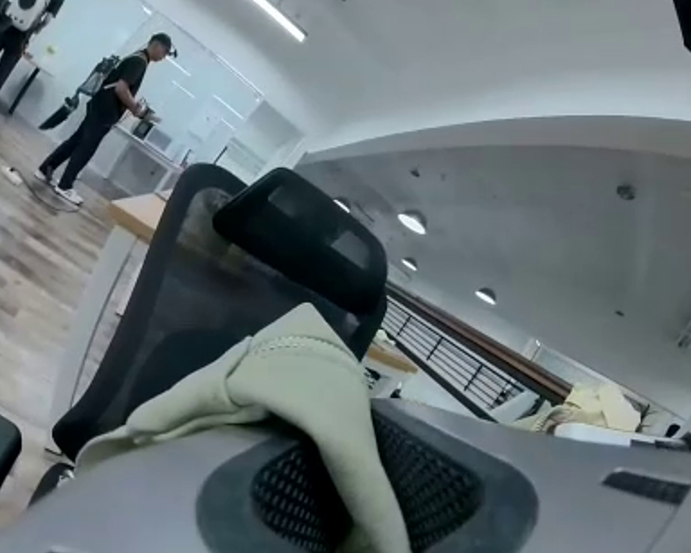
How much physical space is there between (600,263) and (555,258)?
67.5 cm

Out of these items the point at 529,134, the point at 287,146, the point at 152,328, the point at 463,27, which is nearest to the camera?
the point at 152,328

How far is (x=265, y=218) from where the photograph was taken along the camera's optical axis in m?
0.438

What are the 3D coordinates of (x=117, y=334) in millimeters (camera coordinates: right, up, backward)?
(-327, -85, -327)

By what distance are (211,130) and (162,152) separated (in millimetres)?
926

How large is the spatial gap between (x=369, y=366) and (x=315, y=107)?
436.7cm

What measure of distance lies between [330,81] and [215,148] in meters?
2.059

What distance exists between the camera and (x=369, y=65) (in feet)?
10.473

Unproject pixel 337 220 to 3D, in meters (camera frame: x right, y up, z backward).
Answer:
(-0.016, 0.104, -0.498)

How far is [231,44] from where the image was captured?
9.956ft

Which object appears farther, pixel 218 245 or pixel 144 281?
pixel 218 245

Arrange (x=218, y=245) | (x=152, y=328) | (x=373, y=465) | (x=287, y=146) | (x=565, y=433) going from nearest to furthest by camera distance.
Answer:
(x=373, y=465)
(x=565, y=433)
(x=152, y=328)
(x=218, y=245)
(x=287, y=146)

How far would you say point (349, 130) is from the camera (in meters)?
3.303

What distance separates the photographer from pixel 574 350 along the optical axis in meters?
4.667

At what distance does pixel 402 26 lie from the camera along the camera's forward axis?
234.6cm

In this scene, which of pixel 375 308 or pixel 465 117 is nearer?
pixel 375 308

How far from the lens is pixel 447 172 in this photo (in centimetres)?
353.7

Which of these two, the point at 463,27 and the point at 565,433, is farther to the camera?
the point at 463,27

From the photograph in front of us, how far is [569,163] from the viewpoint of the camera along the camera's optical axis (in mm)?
2008

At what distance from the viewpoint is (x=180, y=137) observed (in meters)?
3.200

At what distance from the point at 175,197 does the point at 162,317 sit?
0.632 ft

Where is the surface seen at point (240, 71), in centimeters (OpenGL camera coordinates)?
(-158.5, 297.7, -326.2)

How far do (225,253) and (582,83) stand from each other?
1923 mm
